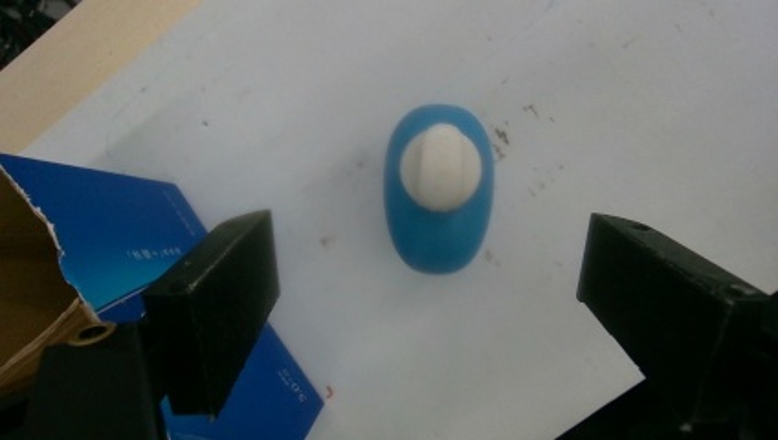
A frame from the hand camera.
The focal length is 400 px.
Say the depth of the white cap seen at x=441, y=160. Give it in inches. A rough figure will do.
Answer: I'd say 6 in.
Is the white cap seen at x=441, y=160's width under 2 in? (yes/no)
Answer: Yes.
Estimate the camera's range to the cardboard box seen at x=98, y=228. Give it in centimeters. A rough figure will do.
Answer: Roughly 24 cm.
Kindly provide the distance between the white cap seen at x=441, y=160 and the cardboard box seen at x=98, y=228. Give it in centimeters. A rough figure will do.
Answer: 22 cm
